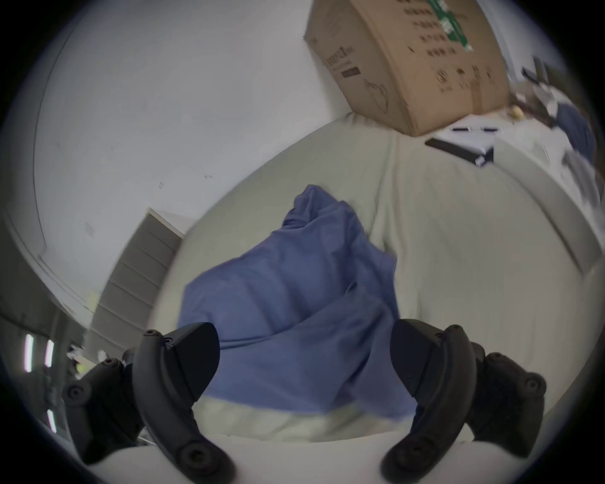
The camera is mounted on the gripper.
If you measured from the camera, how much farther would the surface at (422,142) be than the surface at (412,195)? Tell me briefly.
2.5 inches farther.
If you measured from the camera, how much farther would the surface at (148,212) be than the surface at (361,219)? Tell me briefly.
29.5 inches farther.
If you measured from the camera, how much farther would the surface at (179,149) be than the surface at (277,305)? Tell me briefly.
21.6 inches farther.
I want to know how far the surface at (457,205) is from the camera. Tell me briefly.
About 8.1 inches.
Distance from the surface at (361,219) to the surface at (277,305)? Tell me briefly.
~8.2 inches
